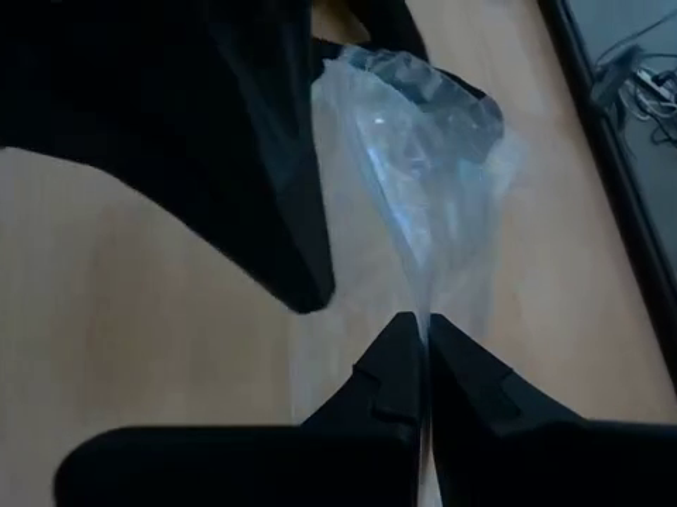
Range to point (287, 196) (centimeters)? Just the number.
10.8
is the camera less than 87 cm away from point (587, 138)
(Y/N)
Y.
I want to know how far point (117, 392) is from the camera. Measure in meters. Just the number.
0.217
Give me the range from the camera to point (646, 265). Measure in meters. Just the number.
0.351
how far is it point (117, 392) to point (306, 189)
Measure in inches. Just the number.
6.4
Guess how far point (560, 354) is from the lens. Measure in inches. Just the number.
12.1
